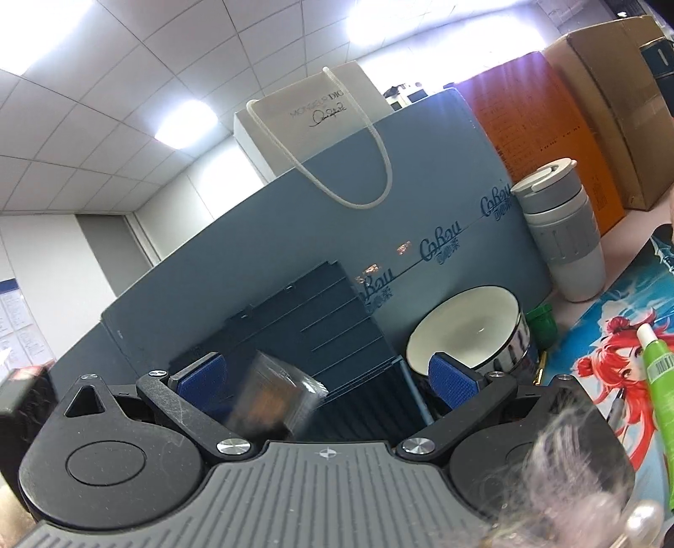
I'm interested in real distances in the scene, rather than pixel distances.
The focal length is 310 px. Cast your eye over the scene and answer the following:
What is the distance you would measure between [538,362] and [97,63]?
2.389 metres

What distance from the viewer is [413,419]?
0.827 ft

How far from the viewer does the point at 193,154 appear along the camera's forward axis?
11.503 ft

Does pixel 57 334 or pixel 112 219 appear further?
pixel 112 219

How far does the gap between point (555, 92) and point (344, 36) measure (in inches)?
134.66

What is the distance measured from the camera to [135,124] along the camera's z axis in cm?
216.6

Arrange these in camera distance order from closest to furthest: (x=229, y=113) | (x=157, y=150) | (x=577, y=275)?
(x=577, y=275), (x=157, y=150), (x=229, y=113)

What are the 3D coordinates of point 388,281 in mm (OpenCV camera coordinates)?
(60, 1, 296)

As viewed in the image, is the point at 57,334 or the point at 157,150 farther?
the point at 157,150

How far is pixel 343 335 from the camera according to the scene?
0.257m

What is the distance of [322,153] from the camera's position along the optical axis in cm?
28.1

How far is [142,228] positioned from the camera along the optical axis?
384.0cm

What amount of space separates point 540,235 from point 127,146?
10.559ft

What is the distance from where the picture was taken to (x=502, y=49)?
3.197m

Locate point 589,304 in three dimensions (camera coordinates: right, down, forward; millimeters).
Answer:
(288, 27, 253)

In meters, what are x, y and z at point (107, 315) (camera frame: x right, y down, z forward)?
(-0.233, 0.038, 0.278)

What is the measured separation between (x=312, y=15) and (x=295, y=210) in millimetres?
2943

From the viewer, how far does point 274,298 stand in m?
0.272

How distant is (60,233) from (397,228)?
3.398m

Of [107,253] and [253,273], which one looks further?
[107,253]

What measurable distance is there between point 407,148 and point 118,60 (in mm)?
2212

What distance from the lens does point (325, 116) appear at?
30.0 centimetres

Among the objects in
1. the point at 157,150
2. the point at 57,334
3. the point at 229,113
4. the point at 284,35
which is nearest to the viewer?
the point at 57,334
